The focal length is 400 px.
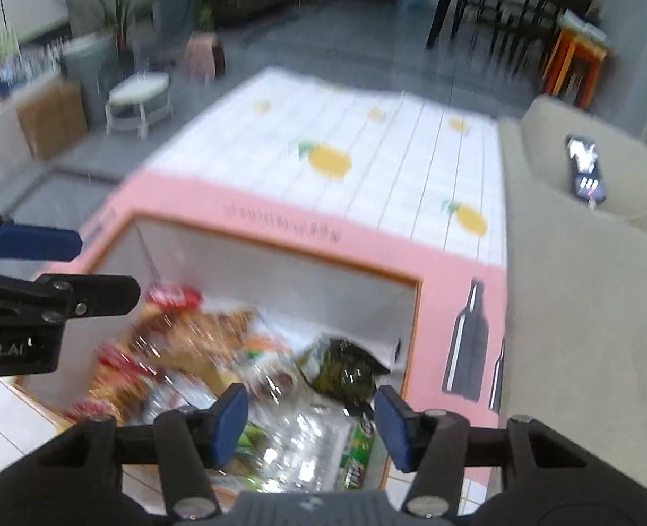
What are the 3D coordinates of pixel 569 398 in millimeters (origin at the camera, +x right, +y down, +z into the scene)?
(293, 152, 386)

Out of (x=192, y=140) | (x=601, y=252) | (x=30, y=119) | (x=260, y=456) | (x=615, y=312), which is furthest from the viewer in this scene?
(x=30, y=119)

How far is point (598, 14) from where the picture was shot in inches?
76.95

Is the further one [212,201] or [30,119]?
[30,119]

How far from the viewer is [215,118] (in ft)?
2.44

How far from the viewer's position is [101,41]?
130.9cm

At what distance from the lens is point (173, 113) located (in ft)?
5.25

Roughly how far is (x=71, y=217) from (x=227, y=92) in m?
1.00

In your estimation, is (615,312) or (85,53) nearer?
(615,312)

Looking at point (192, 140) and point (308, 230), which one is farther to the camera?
point (192, 140)

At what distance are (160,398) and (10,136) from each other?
5.229ft

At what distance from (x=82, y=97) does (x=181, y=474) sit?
6.013 feet

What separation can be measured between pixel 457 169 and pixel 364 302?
0.42 metres

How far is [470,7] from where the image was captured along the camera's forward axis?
3363 millimetres

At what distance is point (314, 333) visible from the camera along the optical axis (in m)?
0.42

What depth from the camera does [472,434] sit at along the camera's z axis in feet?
0.28

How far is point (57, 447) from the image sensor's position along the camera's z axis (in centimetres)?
6.5

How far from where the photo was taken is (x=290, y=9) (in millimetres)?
3252

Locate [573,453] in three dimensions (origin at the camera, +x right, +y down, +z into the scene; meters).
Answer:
(0.053, 0.039, 0.065)

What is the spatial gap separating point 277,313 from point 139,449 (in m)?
0.35

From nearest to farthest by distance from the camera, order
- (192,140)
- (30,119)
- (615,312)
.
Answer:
(615,312)
(192,140)
(30,119)

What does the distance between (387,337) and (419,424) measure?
304 mm

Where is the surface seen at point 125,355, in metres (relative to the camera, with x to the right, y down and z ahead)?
(-0.195, 0.088, 0.351)
